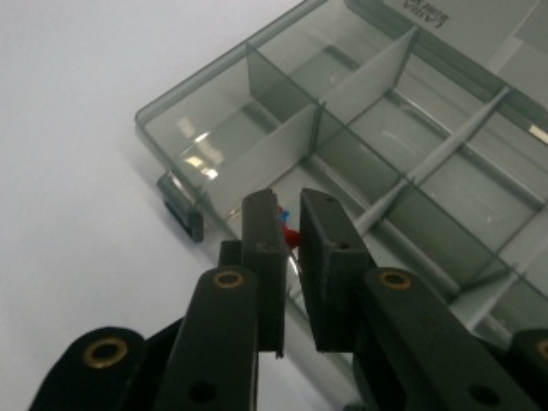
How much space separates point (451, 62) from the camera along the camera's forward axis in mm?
172

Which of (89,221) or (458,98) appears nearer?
(89,221)

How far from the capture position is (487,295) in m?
0.132

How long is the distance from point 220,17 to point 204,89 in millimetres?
89

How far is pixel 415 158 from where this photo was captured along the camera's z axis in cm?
19.3

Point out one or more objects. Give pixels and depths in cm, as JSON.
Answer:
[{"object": "dark latch", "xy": [180, 208], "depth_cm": 15.6}]

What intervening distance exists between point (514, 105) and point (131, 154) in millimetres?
182

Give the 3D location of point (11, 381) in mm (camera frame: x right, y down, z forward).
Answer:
(-113, 76, 152)

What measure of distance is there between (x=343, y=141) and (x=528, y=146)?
0.346ft

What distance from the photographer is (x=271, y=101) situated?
0.192 meters

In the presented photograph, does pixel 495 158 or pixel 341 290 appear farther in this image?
pixel 495 158

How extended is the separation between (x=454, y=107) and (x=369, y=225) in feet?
0.306

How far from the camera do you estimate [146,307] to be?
16.5 centimetres

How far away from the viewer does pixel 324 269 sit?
7.7 centimetres

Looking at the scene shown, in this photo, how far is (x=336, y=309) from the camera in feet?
0.254

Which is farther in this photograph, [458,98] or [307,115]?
[458,98]

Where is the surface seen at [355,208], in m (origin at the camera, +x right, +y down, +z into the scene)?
(0.039, 0.001, 0.181)

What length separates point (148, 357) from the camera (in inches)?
2.27
